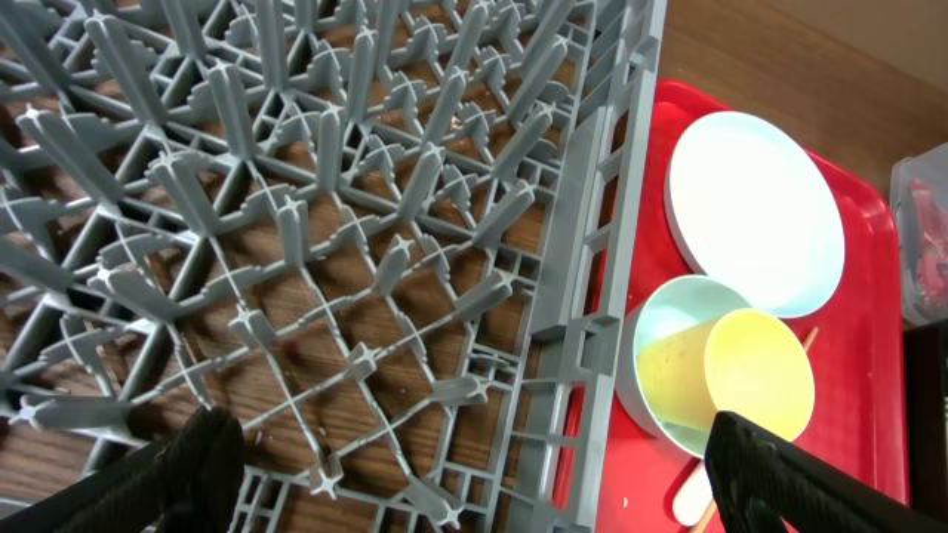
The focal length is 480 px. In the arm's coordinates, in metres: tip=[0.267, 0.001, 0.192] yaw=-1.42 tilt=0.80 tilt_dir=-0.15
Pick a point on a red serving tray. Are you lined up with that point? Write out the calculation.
Red serving tray: pixel (853, 436)
Spot straight below the gripper: (371, 423)
Gap right in the picture ≈ 0.392 m
Gap up in the picture ≈ -0.011 m
Picture right, in the arm's axes = (cos(yaw), sin(yaw)) = (cos(-1.42), sin(-1.42)) = (0.150, -0.989)
Picture up, in the arm's axes = (-sin(yaw), cos(yaw)) = (0.989, 0.150)
Move = gap right × picture right + gap up × picture up = 0.392 × (0.150, -0.989) + (-0.011) × (0.989, 0.150) = (0.048, -0.389) m
New position = tip + move = (0.267, 0.001) + (0.048, -0.389) = (0.315, -0.388) m
Distance to move = √(0.048² + (-0.389)²) = 0.392 m
Lined up (within 0.02 m)? 0.392 ≥ 0.02, so no
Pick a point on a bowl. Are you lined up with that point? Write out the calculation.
Bowl: pixel (751, 212)
Spot straight below the gripper: (371, 423)
Gap right in the picture ≈ 0.315 m
Gap up in the picture ≈ 0.176 m
Picture right, in the arm's axes = (cos(yaw), sin(yaw)) = (cos(-1.42), sin(-1.42)) = (0.150, -0.989)
Picture up, in the arm's axes = (-sin(yaw), cos(yaw)) = (0.989, 0.150)
Move = gap right × picture right + gap up × picture up = 0.315 × (0.150, -0.989) + 0.176 × (0.989, 0.150) = (0.221, -0.285) m
New position = tip + move = (0.267, 0.001) + (0.221, -0.285) = (0.488, -0.284) m
Distance to move = √(0.221² + (-0.285)²) = 0.361 m
Lined up (within 0.02 m)? 0.361 ≥ 0.02, so no
